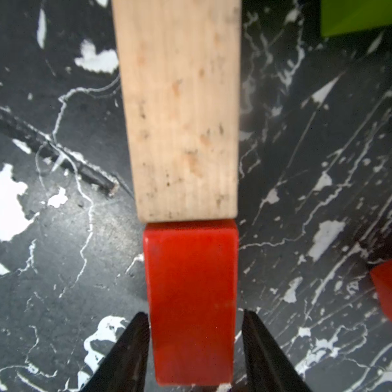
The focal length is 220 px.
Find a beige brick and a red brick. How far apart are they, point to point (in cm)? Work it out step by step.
Beige brick: at (184, 111), depth: about 6.1 cm
Red brick: at (190, 287), depth: about 7.3 cm
Offset across the image: about 5.0 cm
Depth offset = 7.3 - 6.1 = 1.2 cm
Straight-line distance = sqrt(offset across the image^2 + depth offset^2) = sqrt(5.0^2 + 1.2^2) = 5.1 cm
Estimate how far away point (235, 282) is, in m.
0.072
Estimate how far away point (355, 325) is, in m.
0.115
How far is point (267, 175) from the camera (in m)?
0.092
